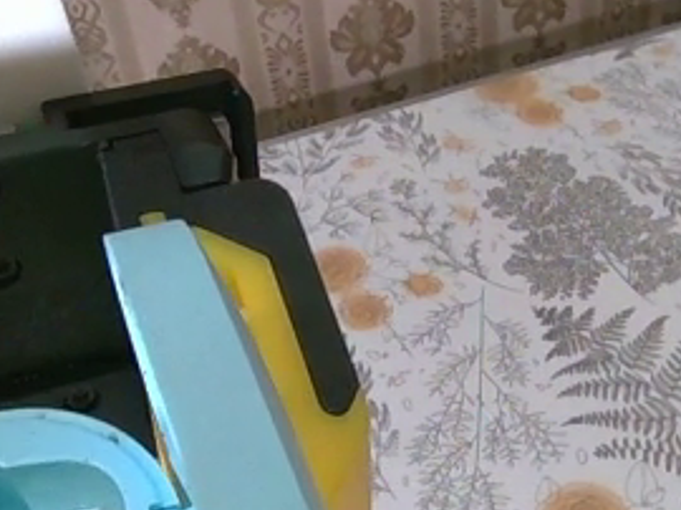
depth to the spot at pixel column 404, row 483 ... 47.2 cm
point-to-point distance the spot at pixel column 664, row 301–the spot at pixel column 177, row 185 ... 44.4 cm
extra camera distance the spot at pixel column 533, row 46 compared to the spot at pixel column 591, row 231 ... 23.0 cm
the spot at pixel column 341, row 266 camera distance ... 59.5 cm
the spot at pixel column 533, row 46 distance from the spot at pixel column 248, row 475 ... 79.1 cm
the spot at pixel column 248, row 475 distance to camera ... 7.5 cm
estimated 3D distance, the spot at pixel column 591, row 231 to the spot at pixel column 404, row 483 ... 21.1 cm
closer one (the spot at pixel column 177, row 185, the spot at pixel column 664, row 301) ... the spot at pixel column 177, row 185
